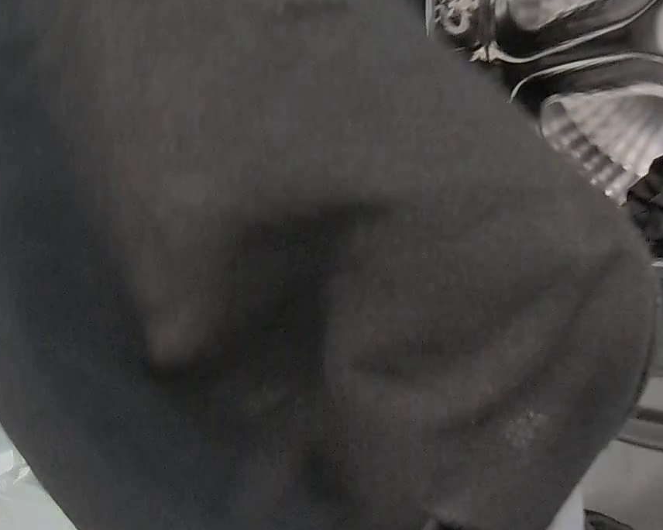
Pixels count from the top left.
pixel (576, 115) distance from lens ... 15.9 inches
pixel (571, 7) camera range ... 13.1 inches
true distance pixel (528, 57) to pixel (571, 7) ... 3.4 inches
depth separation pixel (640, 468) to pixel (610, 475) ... 1.2 inches
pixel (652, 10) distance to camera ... 10.0 inches
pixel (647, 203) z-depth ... 10.4 inches
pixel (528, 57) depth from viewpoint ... 16.3 inches
